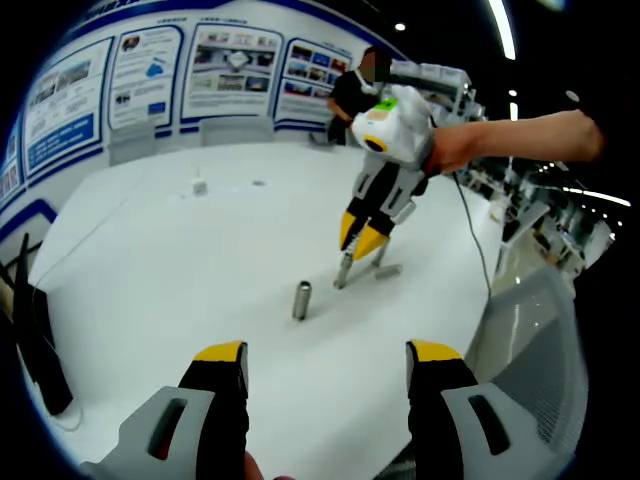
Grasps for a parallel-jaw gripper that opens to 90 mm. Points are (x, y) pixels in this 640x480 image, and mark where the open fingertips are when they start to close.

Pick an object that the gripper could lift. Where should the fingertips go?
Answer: [[279, 303], [322, 302]]

